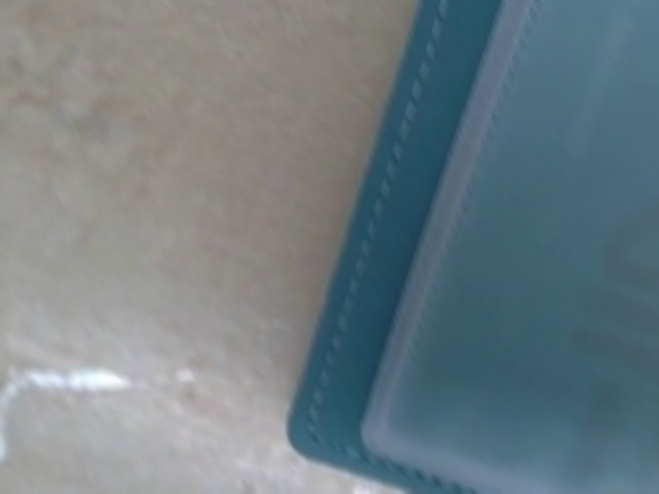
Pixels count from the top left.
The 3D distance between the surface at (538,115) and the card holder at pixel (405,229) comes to 25 mm.
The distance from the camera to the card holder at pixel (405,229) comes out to 123 mm.
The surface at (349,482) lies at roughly 136 mm from the camera.
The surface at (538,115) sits 115 mm from the camera.
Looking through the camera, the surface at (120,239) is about 137 mm away.
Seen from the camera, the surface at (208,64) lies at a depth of 130 mm.
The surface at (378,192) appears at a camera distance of 124 mm.
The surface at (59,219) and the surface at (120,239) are 10 mm apart.
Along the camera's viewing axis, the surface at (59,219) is 138 mm out.
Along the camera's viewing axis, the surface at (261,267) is 133 mm out.
